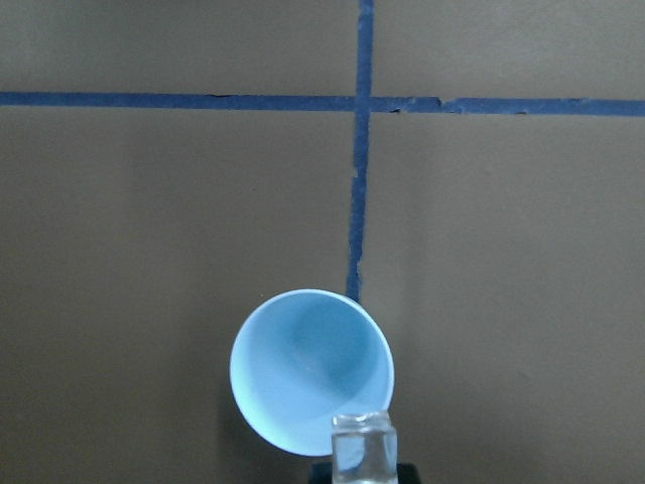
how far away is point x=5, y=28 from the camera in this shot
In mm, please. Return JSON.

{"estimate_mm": 328}

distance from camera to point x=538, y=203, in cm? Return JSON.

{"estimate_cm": 28.4}

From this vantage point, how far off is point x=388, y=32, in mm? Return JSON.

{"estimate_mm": 296}

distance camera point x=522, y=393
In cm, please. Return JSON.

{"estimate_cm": 28.4}

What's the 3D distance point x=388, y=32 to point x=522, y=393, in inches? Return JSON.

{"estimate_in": 9.4}

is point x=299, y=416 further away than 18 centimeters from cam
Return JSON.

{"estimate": true}

